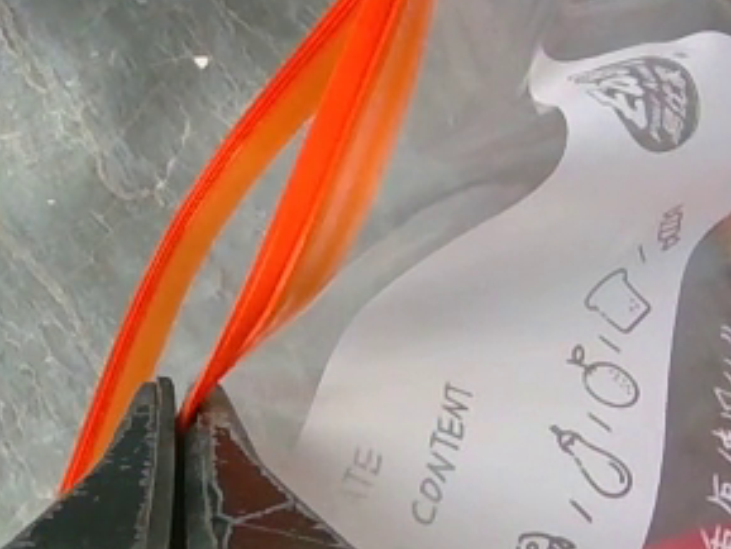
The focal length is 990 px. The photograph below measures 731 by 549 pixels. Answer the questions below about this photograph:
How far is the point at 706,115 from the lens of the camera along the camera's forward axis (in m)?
0.170

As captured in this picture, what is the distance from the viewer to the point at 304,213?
0.409 ft

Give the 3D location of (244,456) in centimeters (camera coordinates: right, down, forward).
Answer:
(-1.4, 2.1, 11.1)

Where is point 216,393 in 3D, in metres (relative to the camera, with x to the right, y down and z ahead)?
(-0.020, 0.016, 0.130)

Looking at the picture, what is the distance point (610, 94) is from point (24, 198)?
21.1cm

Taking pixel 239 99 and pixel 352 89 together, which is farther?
pixel 239 99

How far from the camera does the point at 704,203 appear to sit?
0.561ft

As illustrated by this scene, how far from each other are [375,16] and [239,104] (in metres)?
0.167

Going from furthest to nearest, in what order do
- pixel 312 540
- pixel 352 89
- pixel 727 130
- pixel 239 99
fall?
pixel 239 99 → pixel 727 130 → pixel 352 89 → pixel 312 540

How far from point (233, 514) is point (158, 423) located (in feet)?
0.103

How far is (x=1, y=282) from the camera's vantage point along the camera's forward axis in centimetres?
31.3

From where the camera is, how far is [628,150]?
164mm

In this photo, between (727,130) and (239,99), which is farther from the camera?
(239,99)

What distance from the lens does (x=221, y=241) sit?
0.988ft

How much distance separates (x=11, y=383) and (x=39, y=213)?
2.23 inches

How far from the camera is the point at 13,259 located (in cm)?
31.2

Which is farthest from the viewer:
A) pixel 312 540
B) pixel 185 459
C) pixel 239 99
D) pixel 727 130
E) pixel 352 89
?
pixel 239 99

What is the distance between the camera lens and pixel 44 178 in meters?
0.311

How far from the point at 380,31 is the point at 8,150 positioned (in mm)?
211

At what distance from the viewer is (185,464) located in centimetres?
11.0

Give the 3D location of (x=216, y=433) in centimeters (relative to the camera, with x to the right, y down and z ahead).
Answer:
(-1.8, 1.9, 11.7)
